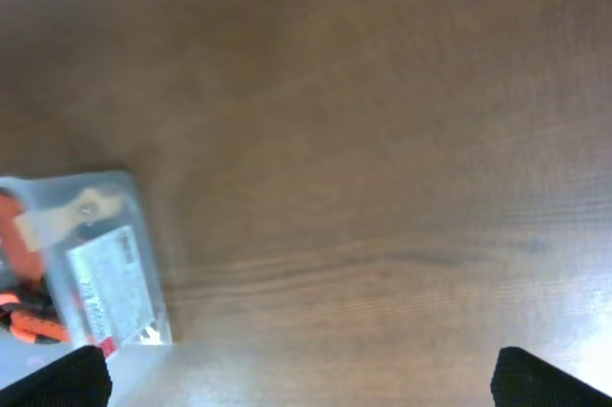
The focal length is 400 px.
How far does the container seen at column 82, row 227 lie from the point of view of this shot in centimeters? Leave out the unit.

26.8

Determine whether the container seen at column 82, row 227 is positioned to the right of the gripper in the frame. Yes or no?

No

